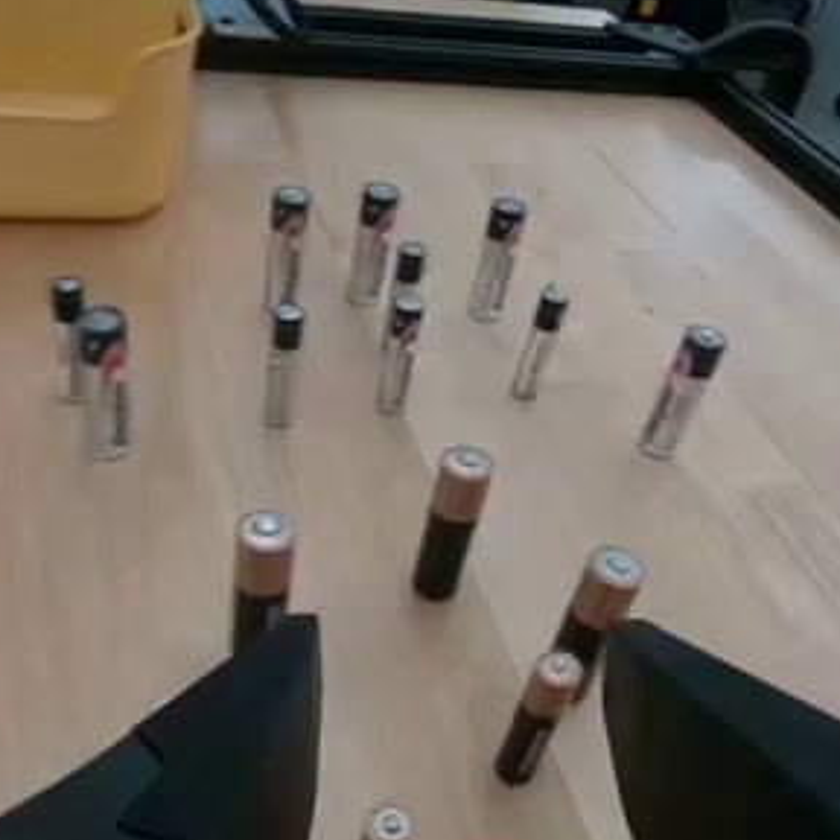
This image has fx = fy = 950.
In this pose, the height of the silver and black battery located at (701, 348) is five centimetres.
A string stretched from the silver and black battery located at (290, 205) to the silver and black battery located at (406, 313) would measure six centimetres.
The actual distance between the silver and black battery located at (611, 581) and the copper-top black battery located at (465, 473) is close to four centimetres.
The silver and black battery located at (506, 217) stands five centimetres high.
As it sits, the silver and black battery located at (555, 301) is four centimetres tall.
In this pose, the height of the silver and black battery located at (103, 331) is five centimetres.
